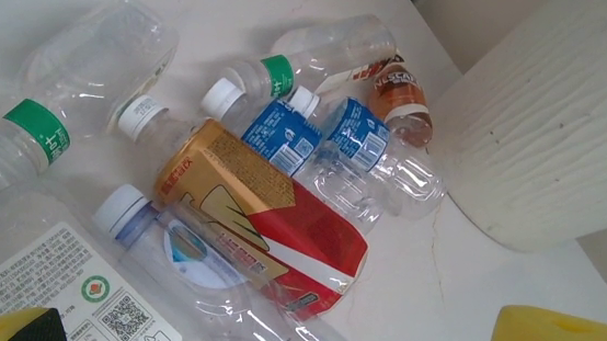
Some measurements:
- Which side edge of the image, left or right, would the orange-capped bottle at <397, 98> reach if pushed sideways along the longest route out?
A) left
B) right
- A
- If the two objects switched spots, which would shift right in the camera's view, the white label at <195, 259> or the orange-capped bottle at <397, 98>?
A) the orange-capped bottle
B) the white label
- B
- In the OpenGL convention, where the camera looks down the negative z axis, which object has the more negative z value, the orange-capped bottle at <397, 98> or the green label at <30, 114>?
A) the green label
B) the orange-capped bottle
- B
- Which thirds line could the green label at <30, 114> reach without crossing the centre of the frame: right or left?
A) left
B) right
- A
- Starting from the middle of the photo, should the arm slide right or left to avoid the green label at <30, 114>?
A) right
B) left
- A
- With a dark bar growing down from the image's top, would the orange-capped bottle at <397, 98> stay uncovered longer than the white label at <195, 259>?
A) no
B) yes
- A
